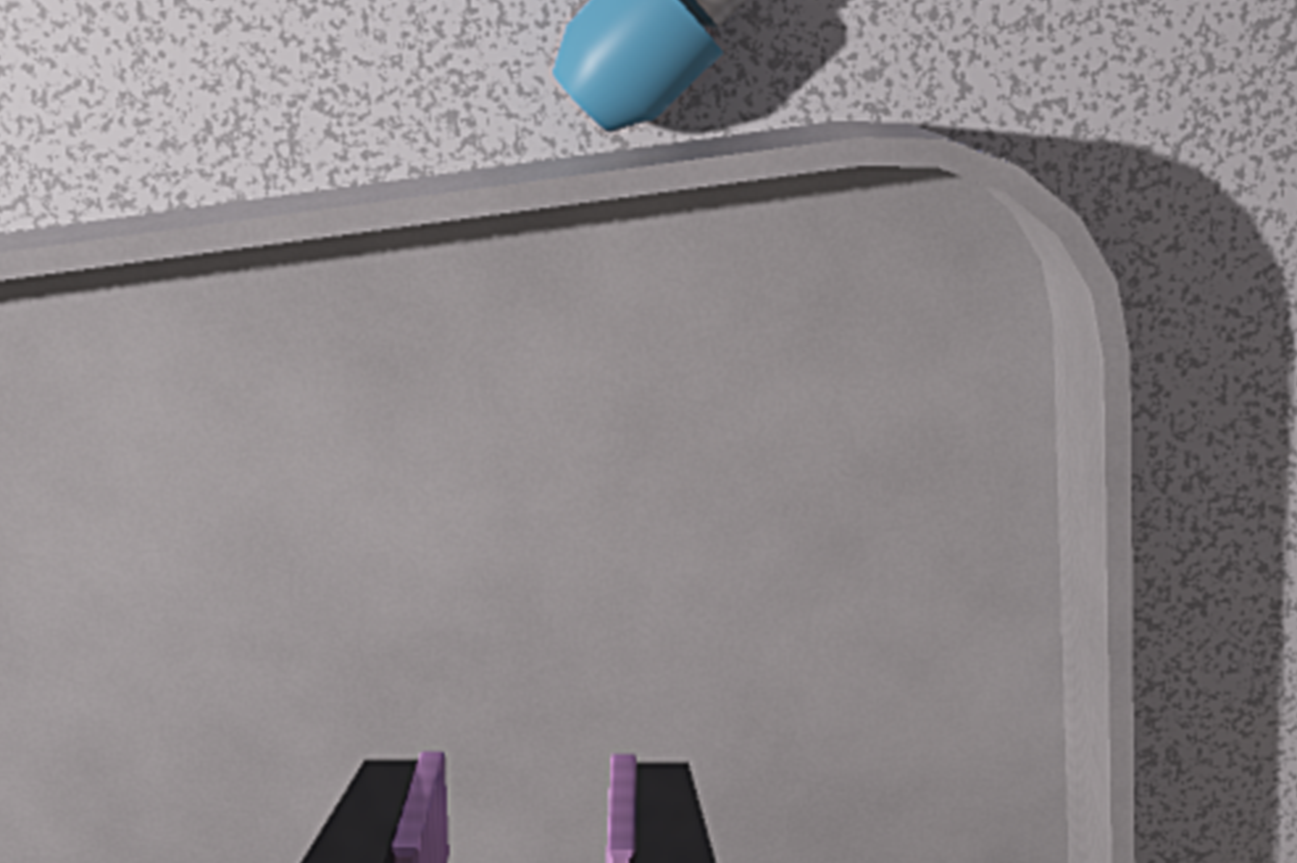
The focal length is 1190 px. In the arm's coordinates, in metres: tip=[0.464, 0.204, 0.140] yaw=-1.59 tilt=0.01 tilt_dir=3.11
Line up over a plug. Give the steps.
Plug: at (656, 27)
Where the gripper would land: (586, 411)
Offset right in the picture: about 0.013 m
Offset up in the picture: about 0.068 m
Picture right, in the arm's axes = (cos(yaw), sin(yaw)) = (cos(-1.59), sin(-1.59)) = (-0.019, -1.000)
Picture up, in the arm's axes = (-sin(yaw), cos(yaw)) = (1.000, -0.019)
Move = offset right * picture right + offset up * picture up = 0.013 * (-0.019, -1.000) + 0.068 * (1.000, -0.019) = (0.068, -0.014) m
New position = tip + move = (0.464, 0.204) + (0.068, -0.014) = (0.532, 0.190) m
Length of the move = sqrt(0.068^2 + (-0.014)^2) = 0.069 m
Lined up to begin with (within 0.02 m)? 0.069 >= 0.02, so no
